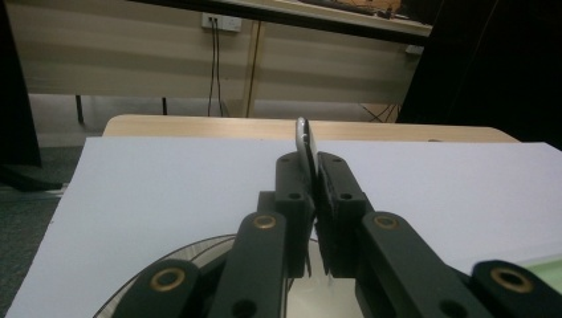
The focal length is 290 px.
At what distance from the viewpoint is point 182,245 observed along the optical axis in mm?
219

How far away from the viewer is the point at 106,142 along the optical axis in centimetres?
30.6

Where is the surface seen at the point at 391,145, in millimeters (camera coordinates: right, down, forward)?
(167, -20, 429)

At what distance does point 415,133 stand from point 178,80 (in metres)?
1.066

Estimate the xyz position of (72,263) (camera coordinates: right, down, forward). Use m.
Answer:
(-0.141, 0.071, 0.193)

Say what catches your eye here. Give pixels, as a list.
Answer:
- white spoon (305, 143)
- wall socket (222, 21)

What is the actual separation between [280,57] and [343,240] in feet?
4.628

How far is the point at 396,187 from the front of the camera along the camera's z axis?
0.338 meters

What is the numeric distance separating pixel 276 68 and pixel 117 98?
0.990 meters

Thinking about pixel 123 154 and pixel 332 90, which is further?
pixel 332 90

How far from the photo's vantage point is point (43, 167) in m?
1.137

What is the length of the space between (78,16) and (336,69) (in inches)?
44.72

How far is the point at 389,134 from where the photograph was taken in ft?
1.653

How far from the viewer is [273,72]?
56.05 inches

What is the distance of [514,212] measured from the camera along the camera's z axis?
1.122 ft

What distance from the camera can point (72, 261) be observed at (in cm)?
19.4

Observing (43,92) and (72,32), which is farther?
(43,92)

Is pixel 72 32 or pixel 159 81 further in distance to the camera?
pixel 159 81
